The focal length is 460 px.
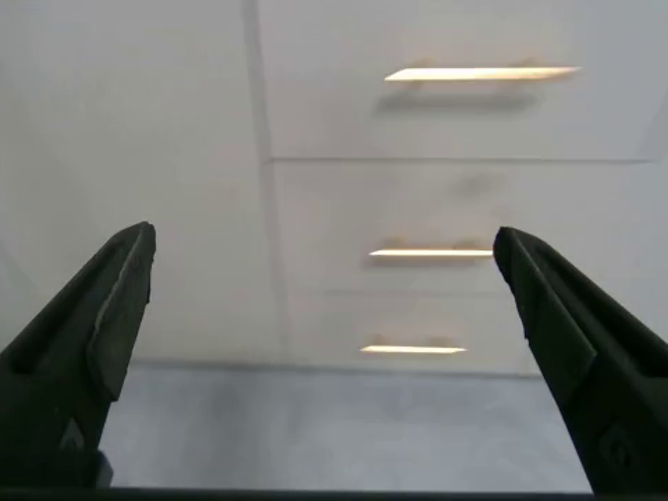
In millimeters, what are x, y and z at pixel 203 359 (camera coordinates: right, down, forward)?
(-236, 199, 814)

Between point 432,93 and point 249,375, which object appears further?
point 249,375

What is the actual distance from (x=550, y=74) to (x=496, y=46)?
64 millimetres

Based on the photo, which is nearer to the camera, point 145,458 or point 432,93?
point 432,93

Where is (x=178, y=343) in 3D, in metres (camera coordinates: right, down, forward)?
(-0.269, 0.161, 0.775)

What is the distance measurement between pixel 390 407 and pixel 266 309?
351 millimetres

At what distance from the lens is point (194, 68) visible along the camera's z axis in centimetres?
44.0

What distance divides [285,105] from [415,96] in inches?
5.17

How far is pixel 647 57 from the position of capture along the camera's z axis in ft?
1.494

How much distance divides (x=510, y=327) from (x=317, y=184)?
0.420 metres

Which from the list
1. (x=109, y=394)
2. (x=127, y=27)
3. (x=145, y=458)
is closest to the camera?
(x=109, y=394)

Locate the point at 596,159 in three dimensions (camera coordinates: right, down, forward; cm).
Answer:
(29.0, -10.1, 53.3)

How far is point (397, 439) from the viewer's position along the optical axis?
855 mm

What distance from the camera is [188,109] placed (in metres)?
0.469

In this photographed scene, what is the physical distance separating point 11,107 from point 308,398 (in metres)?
0.681

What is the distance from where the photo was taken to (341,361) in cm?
81.9

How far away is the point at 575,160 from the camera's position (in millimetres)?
534

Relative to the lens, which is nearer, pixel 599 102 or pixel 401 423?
pixel 599 102

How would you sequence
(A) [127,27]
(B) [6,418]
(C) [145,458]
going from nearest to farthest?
(B) [6,418] < (A) [127,27] < (C) [145,458]

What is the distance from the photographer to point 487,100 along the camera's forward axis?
477mm

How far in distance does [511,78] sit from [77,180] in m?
0.493

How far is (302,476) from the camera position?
0.795m

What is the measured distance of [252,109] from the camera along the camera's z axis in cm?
47.3
